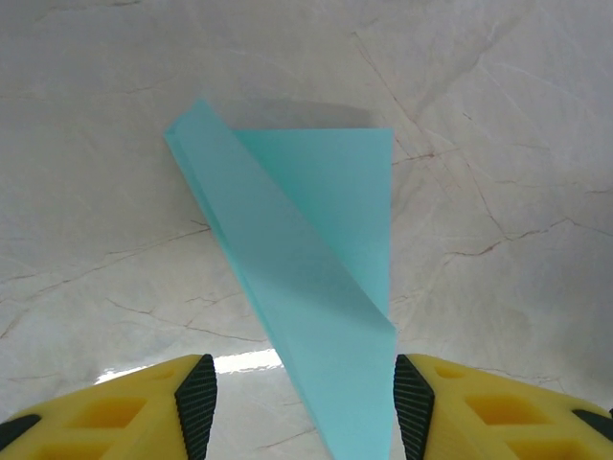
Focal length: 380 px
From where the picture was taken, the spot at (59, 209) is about 12.9 cm away.
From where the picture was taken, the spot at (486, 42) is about 15.7 cm away.
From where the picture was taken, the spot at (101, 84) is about 12.6 cm away.
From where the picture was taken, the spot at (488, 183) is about 16.9 cm away.
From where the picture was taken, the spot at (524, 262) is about 18.1 cm away.
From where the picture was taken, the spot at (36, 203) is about 12.7 cm away.
